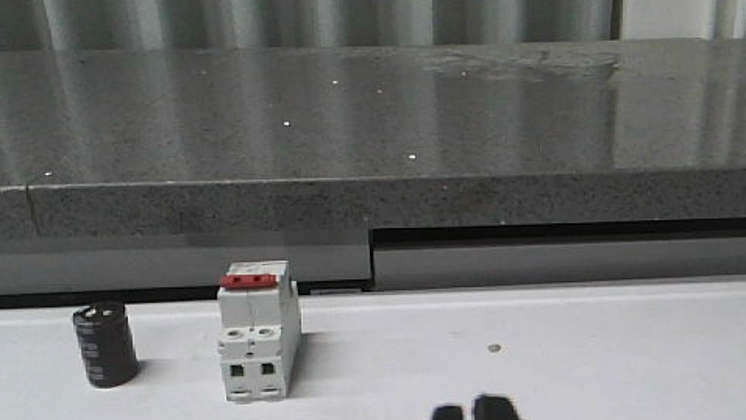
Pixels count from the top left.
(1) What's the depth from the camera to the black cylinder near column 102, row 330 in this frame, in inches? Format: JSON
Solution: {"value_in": 18.4}
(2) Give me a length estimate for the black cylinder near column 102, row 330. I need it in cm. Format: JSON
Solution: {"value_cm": 5.2}
